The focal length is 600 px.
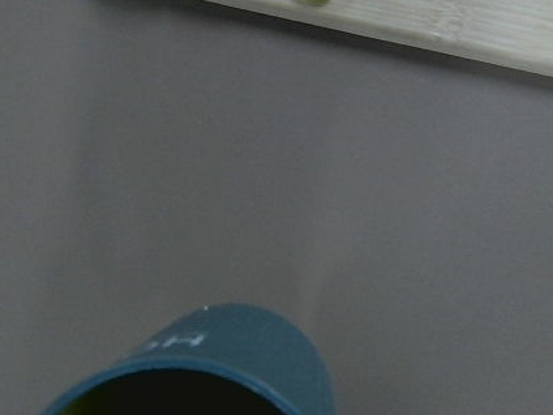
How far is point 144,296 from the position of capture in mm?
295

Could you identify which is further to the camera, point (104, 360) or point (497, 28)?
point (104, 360)

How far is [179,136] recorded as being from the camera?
29.1 centimetres

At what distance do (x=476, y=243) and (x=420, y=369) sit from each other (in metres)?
0.064

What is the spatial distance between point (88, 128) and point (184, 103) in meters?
0.049

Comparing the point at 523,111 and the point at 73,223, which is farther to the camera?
the point at 73,223

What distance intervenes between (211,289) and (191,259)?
1.8cm

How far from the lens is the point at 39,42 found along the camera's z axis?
0.297 m

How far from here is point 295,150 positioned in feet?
0.938

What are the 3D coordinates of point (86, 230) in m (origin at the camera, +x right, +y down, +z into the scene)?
(-0.093, 0.011, 0.297)

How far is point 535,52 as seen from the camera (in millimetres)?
258

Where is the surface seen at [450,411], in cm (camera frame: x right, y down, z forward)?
(8.0, 9.4, 28.2)

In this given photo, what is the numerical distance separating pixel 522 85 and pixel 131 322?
21.6 centimetres

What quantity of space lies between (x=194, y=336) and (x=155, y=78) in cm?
14.6

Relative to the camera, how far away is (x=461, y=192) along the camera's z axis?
27.9cm

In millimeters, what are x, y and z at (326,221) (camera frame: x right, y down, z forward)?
(24, 6, 285)

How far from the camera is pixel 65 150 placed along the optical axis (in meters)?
0.297

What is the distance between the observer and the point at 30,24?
29.7 centimetres

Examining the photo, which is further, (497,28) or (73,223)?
(73,223)

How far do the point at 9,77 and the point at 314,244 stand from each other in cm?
17.2

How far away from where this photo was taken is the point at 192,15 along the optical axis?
28.9 centimetres
